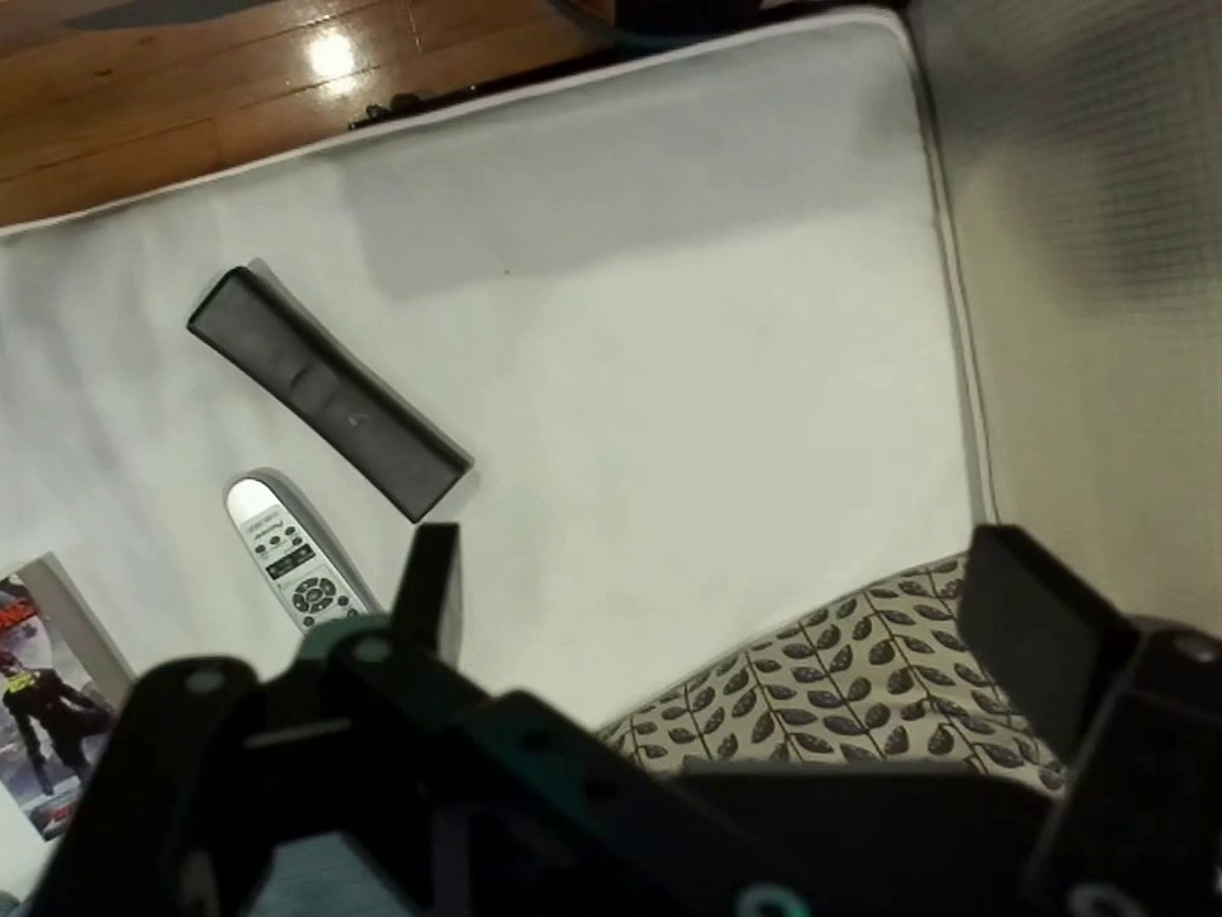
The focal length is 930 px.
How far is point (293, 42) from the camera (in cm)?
112.4
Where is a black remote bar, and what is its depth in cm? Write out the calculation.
Position in the image: (330, 395)
Edges: (213, 287), (449, 492)
Apparent span = √((449 - 213)² + (492 - 287)²) = 313 px
Real span ≈ 19.3 cm
Depth = focal length · real span / apparent span = 930 · 19.3 / 313 = 57.3 cm
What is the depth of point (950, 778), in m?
0.096
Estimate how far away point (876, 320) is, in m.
0.585
